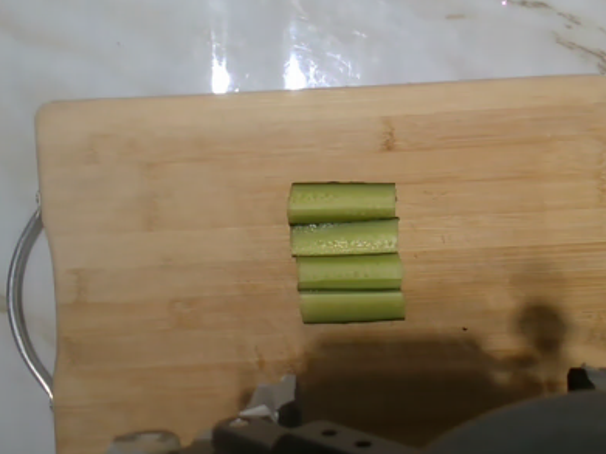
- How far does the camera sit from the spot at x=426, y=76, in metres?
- about 0.423 m
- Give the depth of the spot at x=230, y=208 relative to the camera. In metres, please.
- about 0.408 m
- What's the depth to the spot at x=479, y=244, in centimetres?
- about 40.8 cm
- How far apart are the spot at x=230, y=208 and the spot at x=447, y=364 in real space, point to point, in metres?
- about 0.156 m
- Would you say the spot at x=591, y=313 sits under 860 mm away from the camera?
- yes
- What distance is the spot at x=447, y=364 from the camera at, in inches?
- about 16.1 in
